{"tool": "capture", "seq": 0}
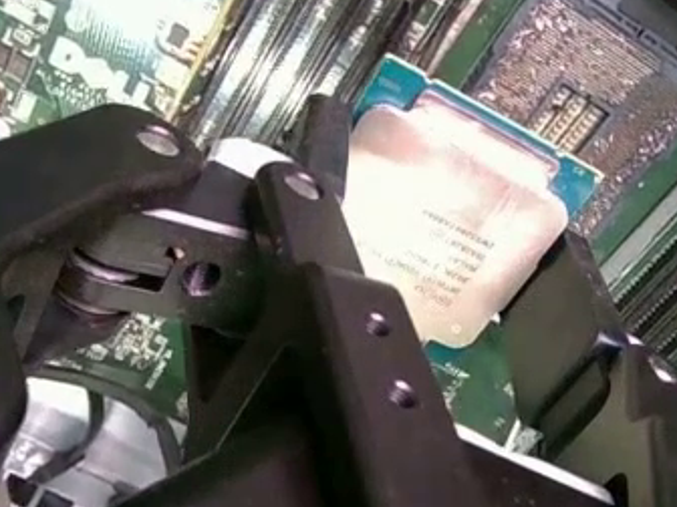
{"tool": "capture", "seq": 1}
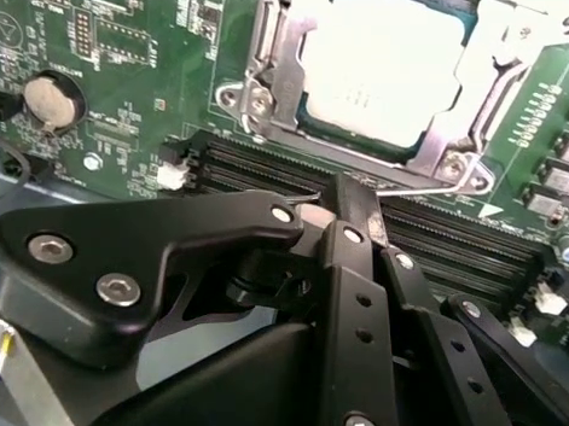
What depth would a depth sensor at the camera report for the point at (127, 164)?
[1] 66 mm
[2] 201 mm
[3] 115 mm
2
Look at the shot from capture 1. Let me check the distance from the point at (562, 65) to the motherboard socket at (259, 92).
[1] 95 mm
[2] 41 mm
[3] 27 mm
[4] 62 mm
1
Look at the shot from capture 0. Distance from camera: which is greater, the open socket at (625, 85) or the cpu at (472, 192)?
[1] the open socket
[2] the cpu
1
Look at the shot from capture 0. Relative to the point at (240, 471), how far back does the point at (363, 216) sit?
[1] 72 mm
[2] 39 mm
1
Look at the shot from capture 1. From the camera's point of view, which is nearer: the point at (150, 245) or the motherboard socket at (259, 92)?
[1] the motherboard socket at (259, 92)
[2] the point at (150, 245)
2
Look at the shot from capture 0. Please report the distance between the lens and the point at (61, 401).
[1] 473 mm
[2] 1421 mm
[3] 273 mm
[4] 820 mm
3
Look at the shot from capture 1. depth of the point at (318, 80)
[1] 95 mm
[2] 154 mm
2
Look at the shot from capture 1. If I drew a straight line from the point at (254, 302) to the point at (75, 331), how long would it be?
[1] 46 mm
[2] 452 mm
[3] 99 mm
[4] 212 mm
1
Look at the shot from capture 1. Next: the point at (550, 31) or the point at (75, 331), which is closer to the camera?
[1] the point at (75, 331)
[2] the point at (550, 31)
1
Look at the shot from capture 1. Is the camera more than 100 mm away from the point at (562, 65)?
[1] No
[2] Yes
2
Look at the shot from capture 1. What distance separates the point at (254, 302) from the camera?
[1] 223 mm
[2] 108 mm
2
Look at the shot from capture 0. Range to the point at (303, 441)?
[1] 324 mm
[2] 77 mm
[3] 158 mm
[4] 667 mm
2
